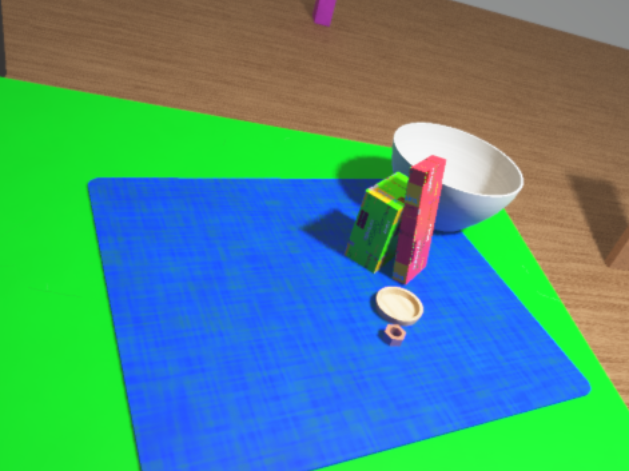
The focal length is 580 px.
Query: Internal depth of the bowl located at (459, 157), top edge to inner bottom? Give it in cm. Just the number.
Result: 8.5
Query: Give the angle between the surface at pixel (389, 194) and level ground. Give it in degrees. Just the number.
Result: 0
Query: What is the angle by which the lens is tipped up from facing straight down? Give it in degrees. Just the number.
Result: 55
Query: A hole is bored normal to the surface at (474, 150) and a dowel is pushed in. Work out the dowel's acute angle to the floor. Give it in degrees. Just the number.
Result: 13
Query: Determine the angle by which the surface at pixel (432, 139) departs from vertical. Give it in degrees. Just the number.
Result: 16
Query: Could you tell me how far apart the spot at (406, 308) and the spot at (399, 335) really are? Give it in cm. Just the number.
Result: 4.6
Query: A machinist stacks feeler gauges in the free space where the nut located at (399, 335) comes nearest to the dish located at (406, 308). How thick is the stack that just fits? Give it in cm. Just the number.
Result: 0.9
